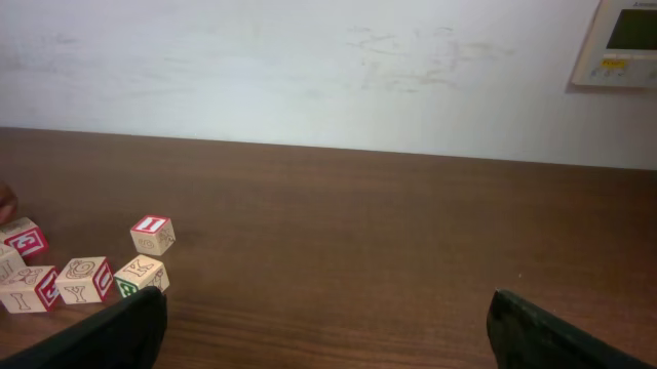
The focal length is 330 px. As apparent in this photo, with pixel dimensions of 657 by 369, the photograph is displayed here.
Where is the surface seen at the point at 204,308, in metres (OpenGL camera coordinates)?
(-0.110, -0.113, -0.301)

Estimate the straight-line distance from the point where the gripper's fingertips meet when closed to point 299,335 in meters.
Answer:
0.207

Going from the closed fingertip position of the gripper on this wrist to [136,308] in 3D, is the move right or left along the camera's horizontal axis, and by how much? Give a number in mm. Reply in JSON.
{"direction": "left", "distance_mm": 46}

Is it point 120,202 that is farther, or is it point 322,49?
point 322,49

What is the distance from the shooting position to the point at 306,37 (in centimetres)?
53.8

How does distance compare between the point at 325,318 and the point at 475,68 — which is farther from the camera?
the point at 475,68

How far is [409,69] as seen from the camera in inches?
21.37

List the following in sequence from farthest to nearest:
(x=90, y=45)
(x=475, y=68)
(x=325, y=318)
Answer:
(x=90, y=45)
(x=475, y=68)
(x=325, y=318)

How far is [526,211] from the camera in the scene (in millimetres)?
455

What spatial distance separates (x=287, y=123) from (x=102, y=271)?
0.392 m

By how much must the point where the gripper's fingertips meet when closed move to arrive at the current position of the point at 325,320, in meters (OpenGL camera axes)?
(0.000, -0.086, -0.198)

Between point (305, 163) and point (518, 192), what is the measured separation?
336 millimetres

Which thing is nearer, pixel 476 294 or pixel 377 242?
pixel 476 294

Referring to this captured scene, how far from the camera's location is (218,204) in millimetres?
451

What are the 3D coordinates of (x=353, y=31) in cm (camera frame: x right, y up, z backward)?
(4.4, 24.1, -52.5)

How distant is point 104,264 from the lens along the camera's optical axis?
1.005 feet

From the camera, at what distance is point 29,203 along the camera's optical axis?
44.2 centimetres

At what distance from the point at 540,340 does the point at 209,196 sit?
0.449 metres

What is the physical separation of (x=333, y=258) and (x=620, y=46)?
0.521 m

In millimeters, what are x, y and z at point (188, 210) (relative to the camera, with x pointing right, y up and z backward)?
(-180, -36, -436)

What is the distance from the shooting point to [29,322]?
0.929 ft

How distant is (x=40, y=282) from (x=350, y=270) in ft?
0.914

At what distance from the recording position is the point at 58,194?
0.461m

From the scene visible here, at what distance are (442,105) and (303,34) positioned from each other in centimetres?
26.0

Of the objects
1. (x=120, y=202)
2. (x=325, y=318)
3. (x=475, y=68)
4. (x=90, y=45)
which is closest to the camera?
(x=325, y=318)

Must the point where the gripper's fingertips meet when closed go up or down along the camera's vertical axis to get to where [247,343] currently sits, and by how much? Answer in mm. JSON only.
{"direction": "down", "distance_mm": 96}

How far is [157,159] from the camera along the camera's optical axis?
568mm
